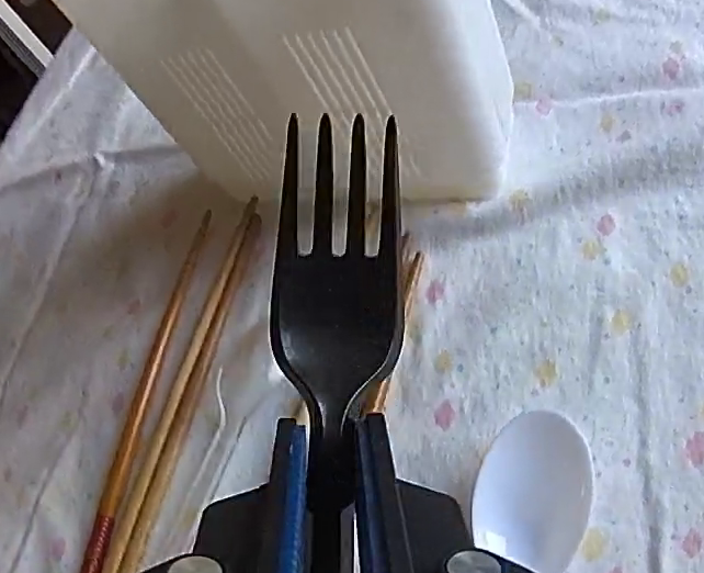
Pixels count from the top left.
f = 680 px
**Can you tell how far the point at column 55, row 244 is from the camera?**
360 millimetres

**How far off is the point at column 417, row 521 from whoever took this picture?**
93 millimetres

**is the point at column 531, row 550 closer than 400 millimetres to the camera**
yes

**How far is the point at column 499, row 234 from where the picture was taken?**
255 millimetres

